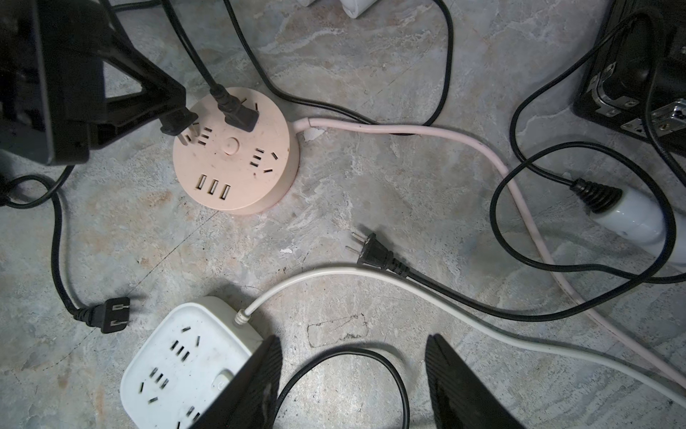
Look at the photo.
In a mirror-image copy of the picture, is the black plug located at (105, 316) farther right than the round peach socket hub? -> Yes
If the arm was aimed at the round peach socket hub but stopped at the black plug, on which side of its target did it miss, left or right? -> Left
